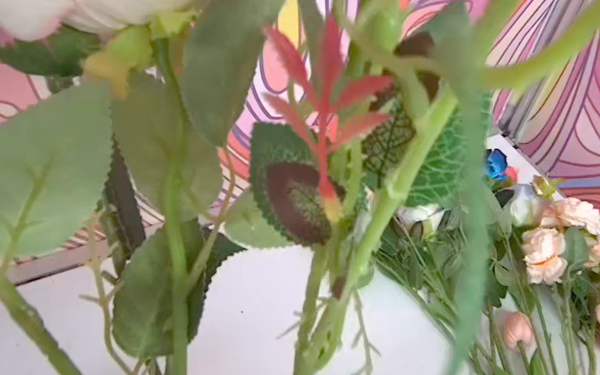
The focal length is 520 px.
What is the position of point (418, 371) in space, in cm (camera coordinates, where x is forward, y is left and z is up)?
(54.2, -12.9, -17.9)

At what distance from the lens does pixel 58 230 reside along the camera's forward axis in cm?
16.1

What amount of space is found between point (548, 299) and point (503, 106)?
37.3 cm

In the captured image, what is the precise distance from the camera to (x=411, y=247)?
0.615 meters

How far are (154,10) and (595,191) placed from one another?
814 millimetres

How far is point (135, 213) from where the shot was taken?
0.196 metres

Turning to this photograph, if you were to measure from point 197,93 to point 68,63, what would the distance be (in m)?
0.038

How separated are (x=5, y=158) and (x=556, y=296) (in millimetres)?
639

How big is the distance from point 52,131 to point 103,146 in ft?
0.043

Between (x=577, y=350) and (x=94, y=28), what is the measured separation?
618mm

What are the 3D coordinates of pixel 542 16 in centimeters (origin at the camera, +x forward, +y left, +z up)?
(73.2, -37.6, 24.7)

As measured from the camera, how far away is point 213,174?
18.1 cm

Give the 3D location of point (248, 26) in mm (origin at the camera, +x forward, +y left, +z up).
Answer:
(159, 14, 47)

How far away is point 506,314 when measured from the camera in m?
0.588

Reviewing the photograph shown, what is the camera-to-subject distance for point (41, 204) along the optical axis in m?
0.156

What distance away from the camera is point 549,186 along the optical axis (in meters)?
0.624

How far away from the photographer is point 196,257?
0.189 meters

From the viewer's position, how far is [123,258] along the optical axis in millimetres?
199
